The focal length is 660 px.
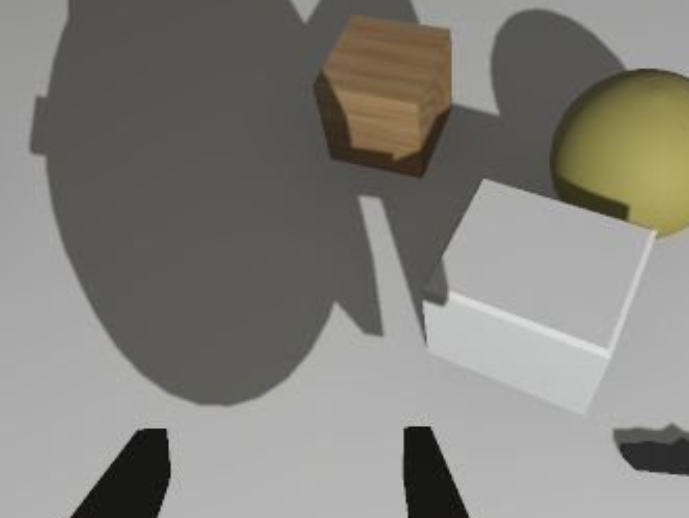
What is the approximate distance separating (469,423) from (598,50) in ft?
0.445

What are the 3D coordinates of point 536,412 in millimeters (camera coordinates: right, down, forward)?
(46, 37, 157)

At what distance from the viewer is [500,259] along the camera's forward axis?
0.141 m

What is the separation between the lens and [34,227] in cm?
21.4

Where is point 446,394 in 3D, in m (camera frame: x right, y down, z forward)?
(0.025, 0.034, 0.163)

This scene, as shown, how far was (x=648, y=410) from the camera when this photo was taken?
15.3 centimetres

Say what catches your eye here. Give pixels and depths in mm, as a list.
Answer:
- ball [644, 150]: 147 mm
- block [533, 292]: 136 mm

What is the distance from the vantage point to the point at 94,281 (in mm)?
199

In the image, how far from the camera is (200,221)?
0.673 ft

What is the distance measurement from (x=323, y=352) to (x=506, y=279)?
0.057m

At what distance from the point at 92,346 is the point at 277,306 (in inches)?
2.08

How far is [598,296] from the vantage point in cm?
13.3

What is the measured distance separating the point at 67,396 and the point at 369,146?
4.31 inches

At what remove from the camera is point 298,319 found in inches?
7.13

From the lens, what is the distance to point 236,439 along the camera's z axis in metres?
0.165
